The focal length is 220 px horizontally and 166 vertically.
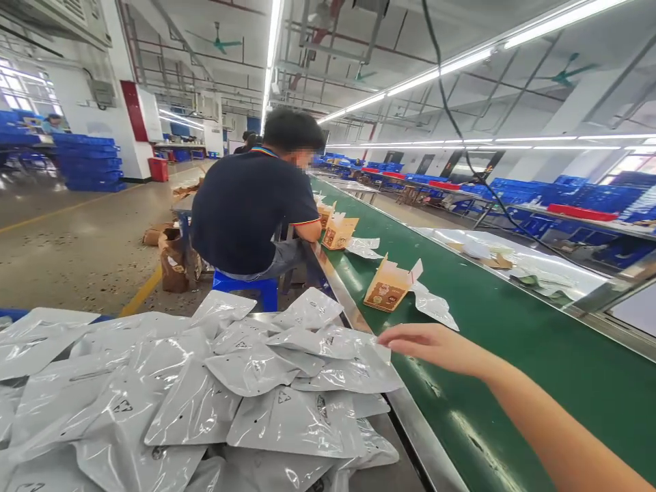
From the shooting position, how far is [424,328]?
0.293 meters

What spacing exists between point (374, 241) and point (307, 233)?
0.268m

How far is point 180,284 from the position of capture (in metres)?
1.342

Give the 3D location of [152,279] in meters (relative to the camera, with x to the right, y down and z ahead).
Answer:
(-1.327, 0.331, 1.513)

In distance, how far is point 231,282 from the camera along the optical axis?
92.4 cm

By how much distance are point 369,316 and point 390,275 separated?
15.7 cm

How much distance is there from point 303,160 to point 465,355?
798mm

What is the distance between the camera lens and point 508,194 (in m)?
5.038

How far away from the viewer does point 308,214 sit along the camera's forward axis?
80.6cm

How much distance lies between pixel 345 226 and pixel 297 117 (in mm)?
500

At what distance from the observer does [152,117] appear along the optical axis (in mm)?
3572

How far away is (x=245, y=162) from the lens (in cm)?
70.5

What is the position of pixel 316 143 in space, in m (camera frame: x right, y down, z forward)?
(-0.044, -0.476, 0.761)

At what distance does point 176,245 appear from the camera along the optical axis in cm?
119.9

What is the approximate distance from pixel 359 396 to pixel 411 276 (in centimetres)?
30.7

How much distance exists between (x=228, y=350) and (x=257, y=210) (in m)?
0.605

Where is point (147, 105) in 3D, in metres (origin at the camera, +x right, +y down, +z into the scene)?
(-2.856, -2.960, 3.228)

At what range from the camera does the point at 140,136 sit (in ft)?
12.416
